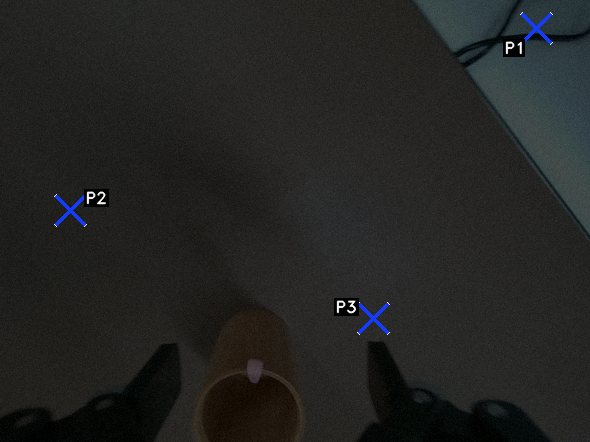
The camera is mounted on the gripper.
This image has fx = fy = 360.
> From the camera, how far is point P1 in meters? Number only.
0.363
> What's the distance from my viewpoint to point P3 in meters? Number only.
0.375
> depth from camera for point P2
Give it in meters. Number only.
0.345
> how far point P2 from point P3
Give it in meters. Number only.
0.324
